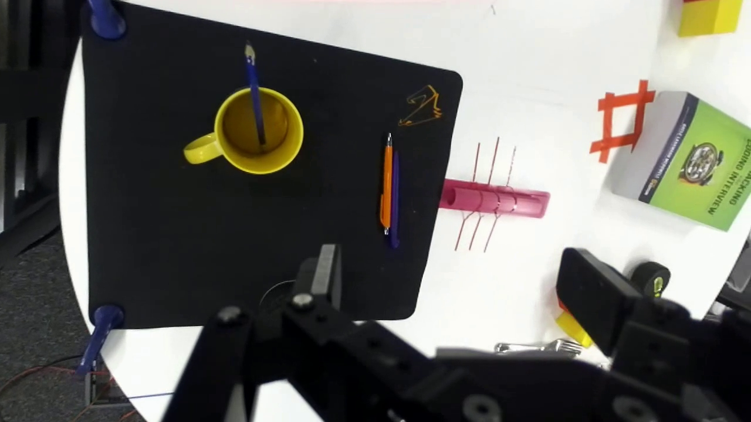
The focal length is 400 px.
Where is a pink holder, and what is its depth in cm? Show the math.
Pixel: (499, 199)
Endpoints: (492, 214), (496, 185)
Size in the image = sqrt((496 - 492)^2 + (214 - 185)^2) = 29 px
Actual size: about 4.4 cm
Depth = focal length * actual size / size in the image = 400 * 4.4 / 29 = 60.7 cm
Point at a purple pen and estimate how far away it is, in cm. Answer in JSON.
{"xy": [395, 205], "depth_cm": 54.8}
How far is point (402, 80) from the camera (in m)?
0.506
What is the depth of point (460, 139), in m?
0.557
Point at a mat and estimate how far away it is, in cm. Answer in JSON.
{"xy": [206, 234], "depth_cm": 49.2}
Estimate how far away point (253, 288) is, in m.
0.531
